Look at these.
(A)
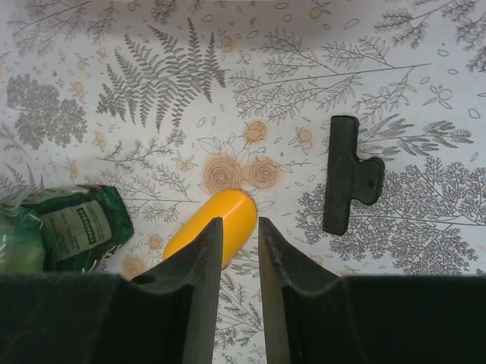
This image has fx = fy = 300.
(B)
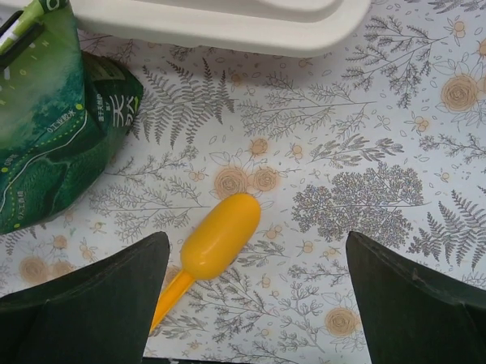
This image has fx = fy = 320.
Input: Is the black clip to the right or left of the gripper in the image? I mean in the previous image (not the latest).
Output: right
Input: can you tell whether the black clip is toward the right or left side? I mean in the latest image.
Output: left
